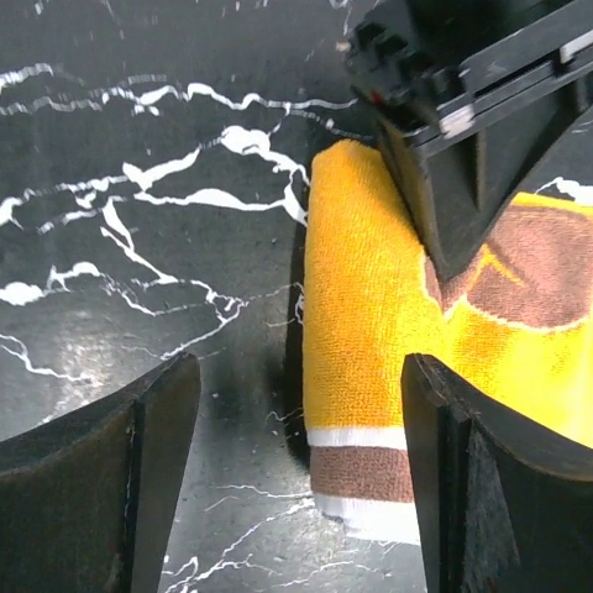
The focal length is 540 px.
fingertips to the cloth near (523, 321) ... 12 cm
